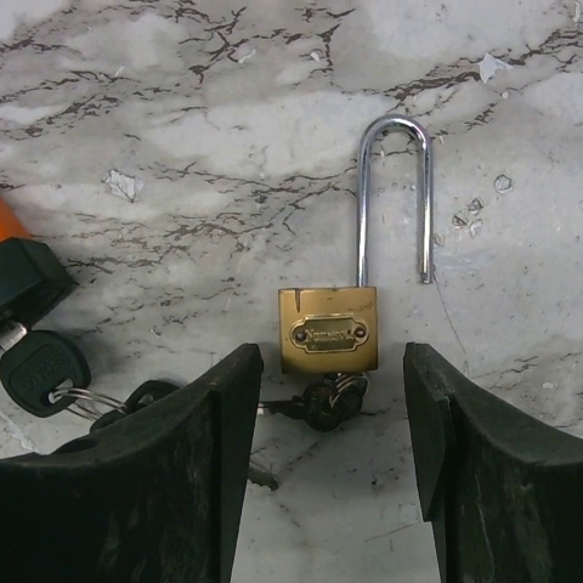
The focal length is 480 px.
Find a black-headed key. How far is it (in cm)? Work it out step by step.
Pixel: (43, 368)
Edge pixels: (0, 328), (74, 402)
Apparent size = sqrt((74 - 0)^2 + (402 - 328)^2) = 105 px
True size ≈ 3.0 cm
Depth = focal length * true size / apparent size = 480 * 3.0 / 105 = 13.7 cm
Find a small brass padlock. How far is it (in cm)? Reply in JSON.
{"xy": [329, 329], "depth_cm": 15.0}
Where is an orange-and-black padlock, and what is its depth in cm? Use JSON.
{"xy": [0, 293], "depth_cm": 12.7}
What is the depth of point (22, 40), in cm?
14.6
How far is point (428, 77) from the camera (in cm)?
15.2
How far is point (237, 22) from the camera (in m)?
0.149
